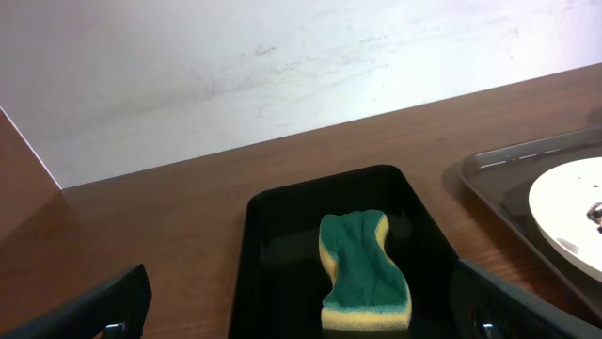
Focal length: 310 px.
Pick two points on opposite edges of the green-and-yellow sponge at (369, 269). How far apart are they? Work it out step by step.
Physical span ~ 6.6 cm
Edge pixels: (326, 271), (398, 269)
Apparent span = sqrt((398 - 326)**2 + (271 - 269)**2) = 72 px
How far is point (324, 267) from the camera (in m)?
0.315
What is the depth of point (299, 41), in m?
0.544
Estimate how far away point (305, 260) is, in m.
0.330
